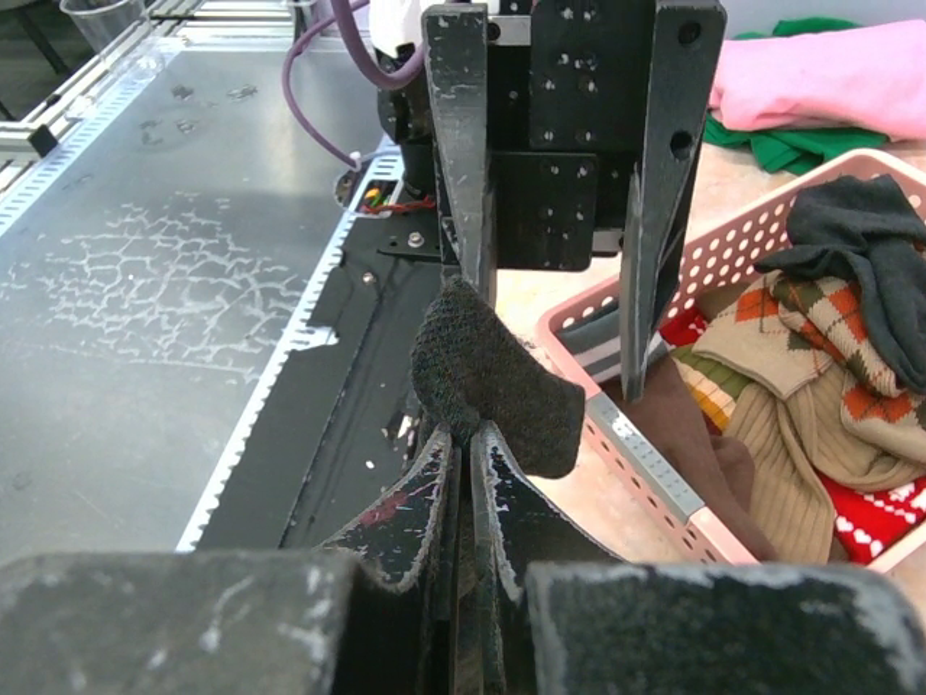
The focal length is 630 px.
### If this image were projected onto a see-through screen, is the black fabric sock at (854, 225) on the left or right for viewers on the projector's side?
Right.

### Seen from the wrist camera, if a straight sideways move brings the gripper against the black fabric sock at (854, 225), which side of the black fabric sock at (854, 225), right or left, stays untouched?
Right.

